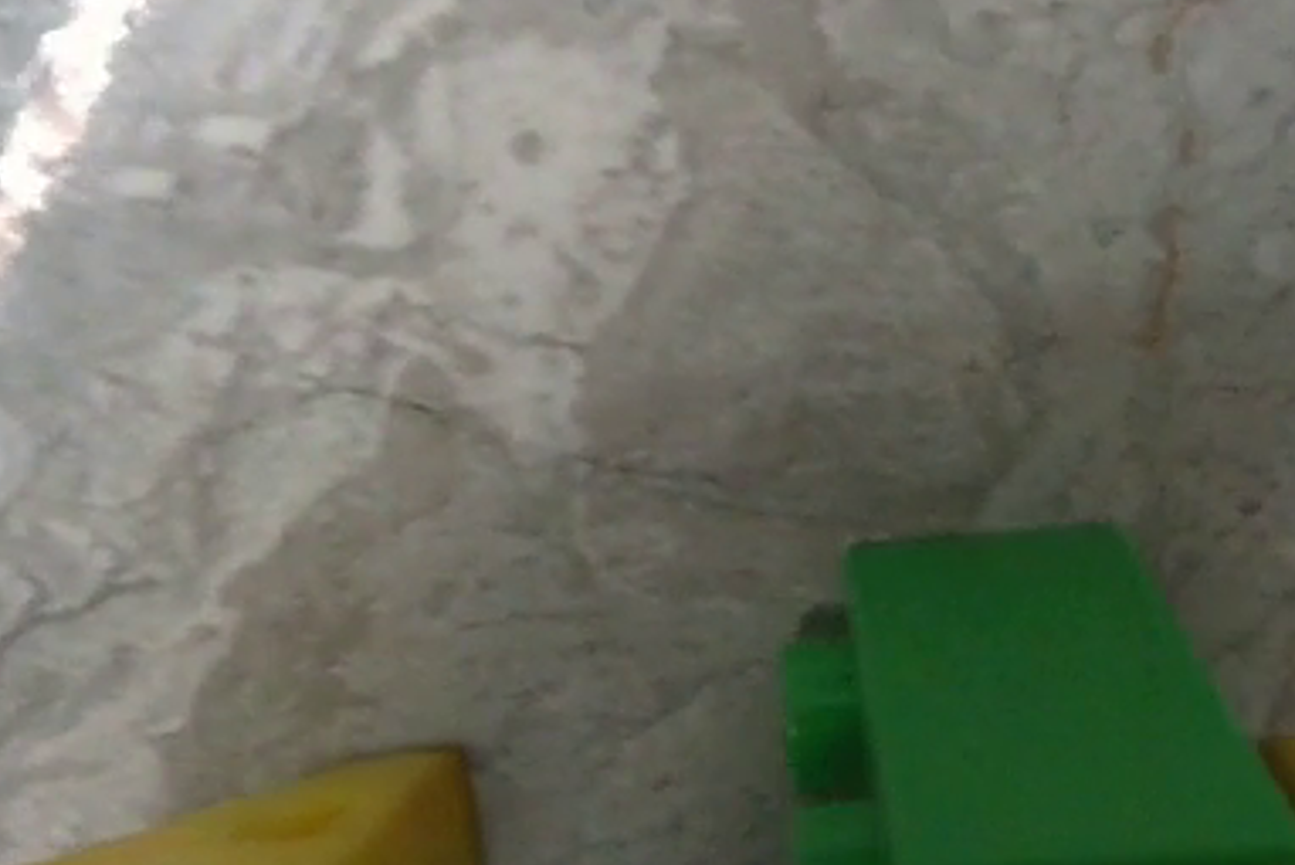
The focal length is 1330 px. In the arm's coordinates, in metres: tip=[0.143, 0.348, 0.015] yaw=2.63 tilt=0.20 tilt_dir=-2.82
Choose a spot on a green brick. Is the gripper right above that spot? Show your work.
Green brick: at (1059, 853)
Where the gripper would land: (860, 808)
Error right in the image ≈ 0.006 m
Error up in the image ≈ 0.018 m, after correcting for the viewing angle (in raw pixels, the point is below the landing spot)
Image right, in the arm's axes = (cos(yaw), sin(yaw)) = (cos(2.63), sin(2.63)) = (-0.872, 0.490)
Image up, in the arm's axes = (-sin(yaw), cos(yaw)) = (-0.490, -0.872)
Move = error right × image right + error up × image up = 0.006 × (-0.872, 0.490) + 0.018 × (-0.490, -0.872) = (-0.014, -0.013) m
Goal = tip + move = (0.143, 0.348) + (-0.014, -0.013) = (0.129, 0.335) m
Length of the move = √((-0.014)² + (-0.013)²) = 0.019 m
Lined up (within 0.02 m)? 0.019 < 0.02, so yes
